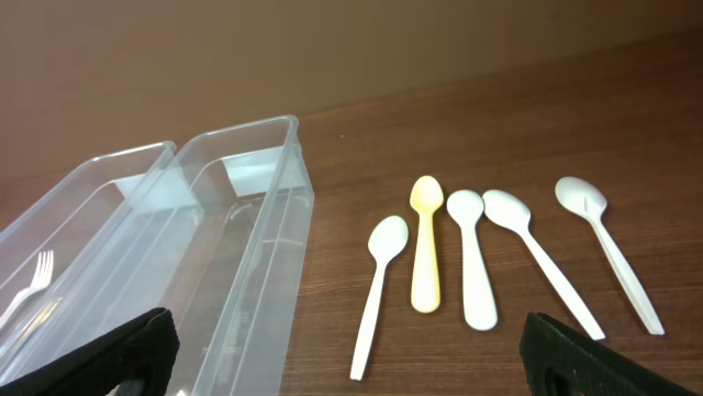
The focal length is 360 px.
Among the white plastic spoon at x=465, y=202 and the fork, the end effector's fingertips are closer to the white plastic spoon.
